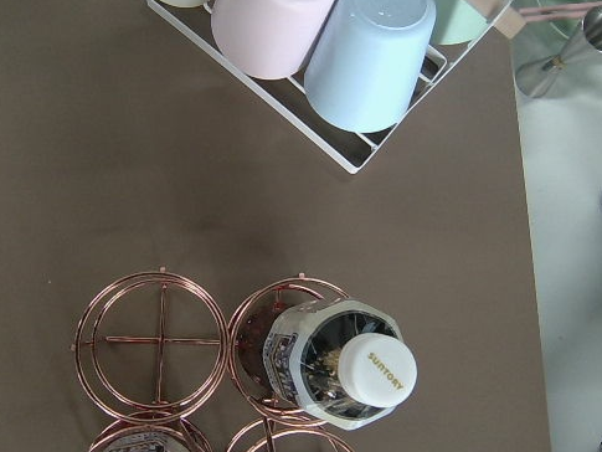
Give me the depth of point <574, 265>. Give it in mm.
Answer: Around 622mm
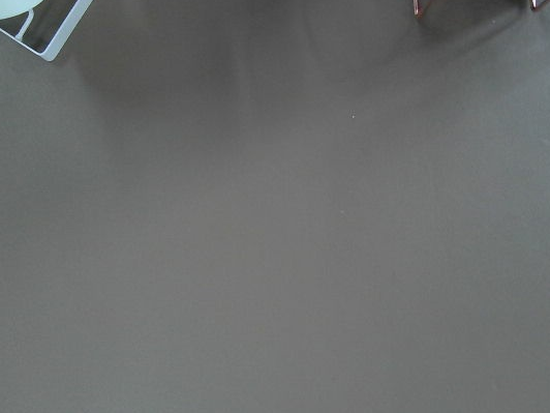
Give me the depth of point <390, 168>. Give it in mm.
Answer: Around 370mm
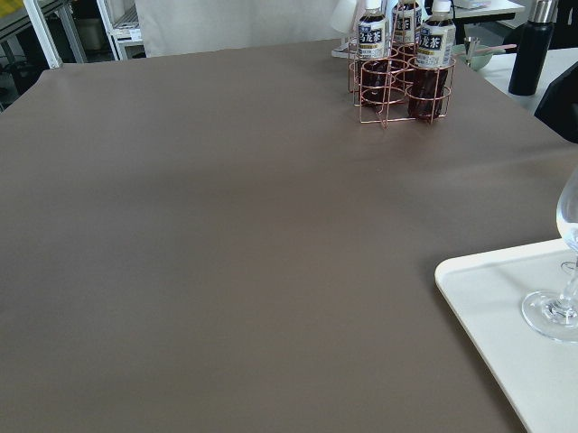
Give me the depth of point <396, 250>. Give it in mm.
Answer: Around 554mm
